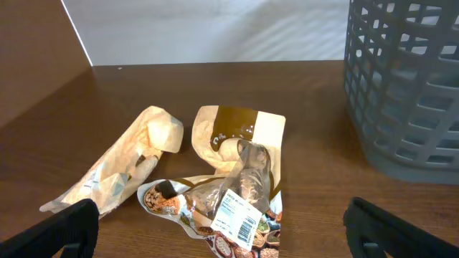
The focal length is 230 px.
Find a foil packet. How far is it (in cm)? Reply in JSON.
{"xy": [142, 137], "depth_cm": 33.6}
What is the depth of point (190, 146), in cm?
36.5
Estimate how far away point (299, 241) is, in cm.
23.3
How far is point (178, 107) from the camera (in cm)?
46.0
